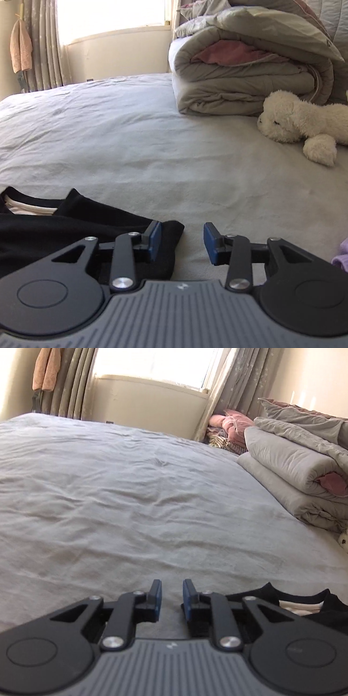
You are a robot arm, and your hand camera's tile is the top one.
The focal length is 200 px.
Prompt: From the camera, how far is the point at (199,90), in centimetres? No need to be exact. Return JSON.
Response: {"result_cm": 49}

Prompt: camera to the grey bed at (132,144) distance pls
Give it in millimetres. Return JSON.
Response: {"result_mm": 378}

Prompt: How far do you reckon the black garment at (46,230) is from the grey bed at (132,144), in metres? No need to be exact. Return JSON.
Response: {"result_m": 0.23}

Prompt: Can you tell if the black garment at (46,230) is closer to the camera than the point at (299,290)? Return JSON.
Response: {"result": false}

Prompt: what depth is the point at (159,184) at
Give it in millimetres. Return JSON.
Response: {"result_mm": 280}

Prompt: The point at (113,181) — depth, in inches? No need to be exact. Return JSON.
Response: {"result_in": 11}

